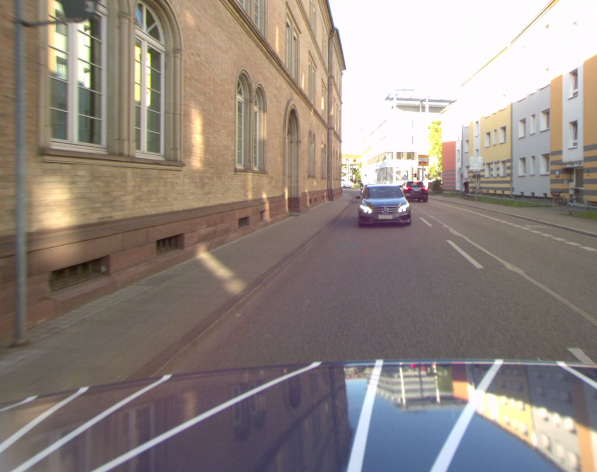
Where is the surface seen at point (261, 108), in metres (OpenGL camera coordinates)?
(-1.15, 4.18, -11.67)

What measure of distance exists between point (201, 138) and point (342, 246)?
4217 millimetres

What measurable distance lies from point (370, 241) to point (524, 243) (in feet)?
13.8

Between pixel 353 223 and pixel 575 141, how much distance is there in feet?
44.0

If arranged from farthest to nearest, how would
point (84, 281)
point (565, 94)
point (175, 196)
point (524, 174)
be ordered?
point (524, 174), point (565, 94), point (175, 196), point (84, 281)

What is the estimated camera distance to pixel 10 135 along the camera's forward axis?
13.4ft

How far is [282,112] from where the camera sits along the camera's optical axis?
13.9 meters

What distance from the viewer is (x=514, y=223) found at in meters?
12.7

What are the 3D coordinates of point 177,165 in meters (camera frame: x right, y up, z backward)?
(-2.08, 1.31, -6.92)

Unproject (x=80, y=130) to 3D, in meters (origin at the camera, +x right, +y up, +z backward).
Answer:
(-2.96, 1.53, -5.64)

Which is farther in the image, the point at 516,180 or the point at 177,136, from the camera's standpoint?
the point at 516,180

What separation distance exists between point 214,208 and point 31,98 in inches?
177

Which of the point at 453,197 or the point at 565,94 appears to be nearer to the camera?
the point at 565,94

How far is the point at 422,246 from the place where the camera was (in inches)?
342

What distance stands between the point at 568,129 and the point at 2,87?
21.6 meters

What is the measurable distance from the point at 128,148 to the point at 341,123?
107 ft

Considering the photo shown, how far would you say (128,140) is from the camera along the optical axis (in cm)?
581

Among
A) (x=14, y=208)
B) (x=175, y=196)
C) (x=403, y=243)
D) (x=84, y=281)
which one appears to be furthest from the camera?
(x=403, y=243)

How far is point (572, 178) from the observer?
654 inches

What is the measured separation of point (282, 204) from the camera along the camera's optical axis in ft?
45.9

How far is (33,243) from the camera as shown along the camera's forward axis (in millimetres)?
4479

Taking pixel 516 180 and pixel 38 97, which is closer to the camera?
pixel 38 97

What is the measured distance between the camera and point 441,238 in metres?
9.64
